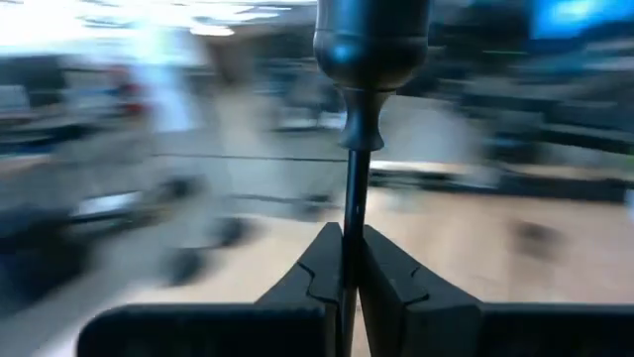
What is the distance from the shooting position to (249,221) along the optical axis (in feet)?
1.533

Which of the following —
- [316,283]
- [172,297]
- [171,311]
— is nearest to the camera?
[171,311]

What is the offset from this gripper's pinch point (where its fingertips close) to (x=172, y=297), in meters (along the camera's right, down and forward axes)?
(-0.178, 0.113, 0.254)

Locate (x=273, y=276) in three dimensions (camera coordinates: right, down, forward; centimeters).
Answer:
(-5.2, 10.6, 36.0)

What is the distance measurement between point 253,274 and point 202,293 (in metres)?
0.059

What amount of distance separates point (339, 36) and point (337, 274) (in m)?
0.057

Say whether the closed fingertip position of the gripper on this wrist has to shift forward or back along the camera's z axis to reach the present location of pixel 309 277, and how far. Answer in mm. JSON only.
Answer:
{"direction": "back", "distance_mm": 41}

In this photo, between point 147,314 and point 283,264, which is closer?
point 147,314

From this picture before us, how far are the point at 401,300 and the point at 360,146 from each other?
0.140 ft

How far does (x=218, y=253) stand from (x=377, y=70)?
0.392 m

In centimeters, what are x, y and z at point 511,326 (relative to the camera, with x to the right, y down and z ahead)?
(2.2, 1.6, 3.6)

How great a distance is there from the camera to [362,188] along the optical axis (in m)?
0.091

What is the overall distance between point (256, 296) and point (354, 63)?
0.304 meters

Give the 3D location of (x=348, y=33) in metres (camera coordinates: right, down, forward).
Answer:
(0.007, -0.036, 0.078)

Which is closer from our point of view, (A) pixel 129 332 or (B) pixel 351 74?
(A) pixel 129 332

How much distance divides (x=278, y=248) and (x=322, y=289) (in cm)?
34.7

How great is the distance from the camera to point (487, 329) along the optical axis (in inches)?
1.41

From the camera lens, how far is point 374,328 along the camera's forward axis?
0.078 meters

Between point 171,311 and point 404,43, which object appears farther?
point 404,43

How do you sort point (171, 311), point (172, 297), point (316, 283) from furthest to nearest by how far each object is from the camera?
point (172, 297), point (316, 283), point (171, 311)

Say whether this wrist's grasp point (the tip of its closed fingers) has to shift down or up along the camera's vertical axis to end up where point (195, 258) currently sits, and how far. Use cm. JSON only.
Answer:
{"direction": "down", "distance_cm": 7.7}

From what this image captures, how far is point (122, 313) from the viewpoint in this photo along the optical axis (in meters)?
0.035

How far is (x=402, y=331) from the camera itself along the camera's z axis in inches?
2.37

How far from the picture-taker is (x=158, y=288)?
378mm

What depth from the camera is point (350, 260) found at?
9.4 centimetres

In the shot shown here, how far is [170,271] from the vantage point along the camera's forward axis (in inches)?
15.12

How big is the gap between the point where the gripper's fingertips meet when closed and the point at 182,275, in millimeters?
332
